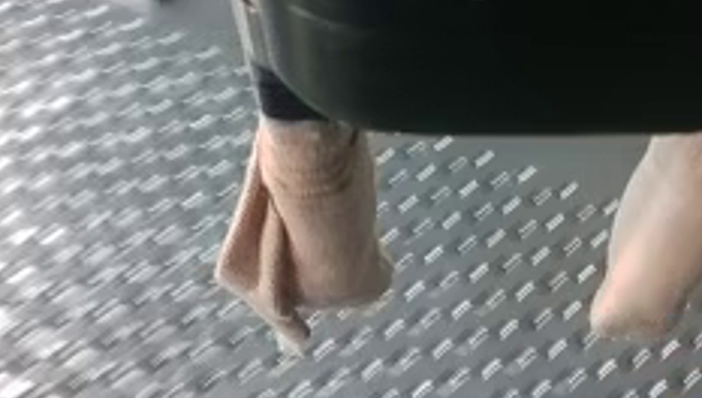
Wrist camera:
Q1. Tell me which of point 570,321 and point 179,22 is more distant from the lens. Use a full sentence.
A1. Of point 570,321 and point 179,22, the one farther from the camera is point 179,22.

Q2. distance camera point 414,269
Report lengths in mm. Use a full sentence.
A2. Measured from the camera, point 414,269 is 370 mm away.

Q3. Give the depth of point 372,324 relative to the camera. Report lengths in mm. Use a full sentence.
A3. The distance from the camera to point 372,324 is 354 mm.

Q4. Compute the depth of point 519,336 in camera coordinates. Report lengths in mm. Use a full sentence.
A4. From the viewpoint of this photo, point 519,336 is 350 mm away.

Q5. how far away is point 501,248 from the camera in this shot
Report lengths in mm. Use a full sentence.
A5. Point 501,248 lies at roughly 376 mm from the camera.

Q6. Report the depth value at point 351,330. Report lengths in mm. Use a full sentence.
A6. Looking through the camera, point 351,330 is about 352 mm away.

